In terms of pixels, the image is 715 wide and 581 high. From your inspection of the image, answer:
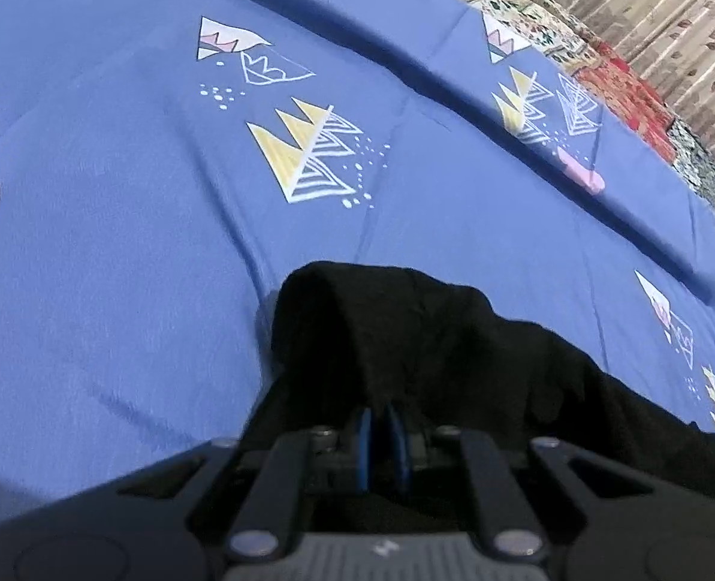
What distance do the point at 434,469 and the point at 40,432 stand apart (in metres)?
0.16

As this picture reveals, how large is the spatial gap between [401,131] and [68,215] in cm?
30.6

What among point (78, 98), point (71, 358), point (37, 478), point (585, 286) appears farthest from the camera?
point (585, 286)

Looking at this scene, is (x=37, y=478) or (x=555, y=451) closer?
(x=555, y=451)

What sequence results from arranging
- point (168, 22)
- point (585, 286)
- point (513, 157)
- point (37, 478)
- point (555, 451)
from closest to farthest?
point (555, 451) → point (37, 478) → point (168, 22) → point (585, 286) → point (513, 157)

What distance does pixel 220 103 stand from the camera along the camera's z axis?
0.31 metres

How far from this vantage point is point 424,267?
0.32m

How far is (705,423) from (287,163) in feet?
1.75

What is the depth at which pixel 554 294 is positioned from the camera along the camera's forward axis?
383mm

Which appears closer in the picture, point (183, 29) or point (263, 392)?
point (263, 392)

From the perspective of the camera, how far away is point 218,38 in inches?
14.31

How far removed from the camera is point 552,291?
1.263 ft

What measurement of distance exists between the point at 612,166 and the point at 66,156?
0.62 m

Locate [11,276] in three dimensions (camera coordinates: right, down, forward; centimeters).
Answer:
(-17.1, -0.9, 17.1)

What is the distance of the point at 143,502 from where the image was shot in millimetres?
66

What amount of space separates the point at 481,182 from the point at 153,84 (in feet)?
1.04

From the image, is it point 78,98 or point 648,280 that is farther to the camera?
point 648,280

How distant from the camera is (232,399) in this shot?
0.645 feet

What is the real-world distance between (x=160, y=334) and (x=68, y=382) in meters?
0.05

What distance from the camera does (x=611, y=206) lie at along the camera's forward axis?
524 mm

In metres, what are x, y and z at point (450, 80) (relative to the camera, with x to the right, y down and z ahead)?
(0.105, -0.246, 0.475)

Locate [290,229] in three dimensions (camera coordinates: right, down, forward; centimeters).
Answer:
(-4.0, -3.7, 26.9)

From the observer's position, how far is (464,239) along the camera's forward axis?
35.9cm
